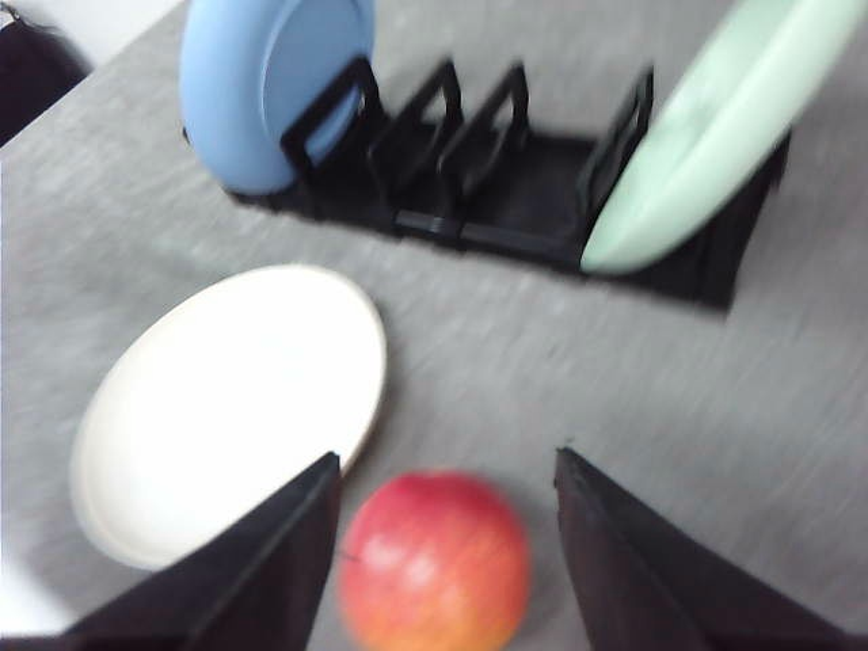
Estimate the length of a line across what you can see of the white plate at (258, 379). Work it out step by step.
Physical span ≈ 20.1 cm
Edge pixels: (71, 487), (382, 324)
Span in the image = √((382 − 71)² + (487 − 324)²) = 351 px
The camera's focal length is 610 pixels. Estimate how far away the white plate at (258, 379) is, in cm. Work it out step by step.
Depth = focal length × physical span / span in the image = 610 × 20.1 / 351 = 34.9 cm
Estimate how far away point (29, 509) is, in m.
0.350
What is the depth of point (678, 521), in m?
0.282
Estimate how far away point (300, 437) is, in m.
0.345
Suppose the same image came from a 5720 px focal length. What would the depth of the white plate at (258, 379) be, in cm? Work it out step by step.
Depth = focal length × physical span / span in the image = 5720 × 20.1 / 351 = 327.6 cm
